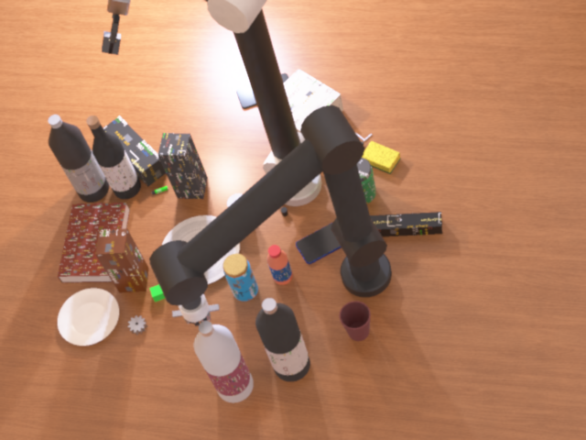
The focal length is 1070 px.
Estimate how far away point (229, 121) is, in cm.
292.6
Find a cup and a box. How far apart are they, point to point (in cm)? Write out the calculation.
Cup: pixel (355, 320), depth ≈ 253.6 cm
Box: pixel (408, 224), depth ≈ 262.3 cm
Difference across the image ≈ 26.5 cm
Depth difference = 262.3 - 253.6 = 8.7 cm
Total distance = √(difference across the image² + depth difference²) = √(26.5² + 8.7²) = 27.9 cm
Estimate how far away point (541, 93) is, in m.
2.812
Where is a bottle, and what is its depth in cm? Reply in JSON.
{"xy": [279, 265], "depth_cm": 255.6}
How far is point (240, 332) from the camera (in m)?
2.582
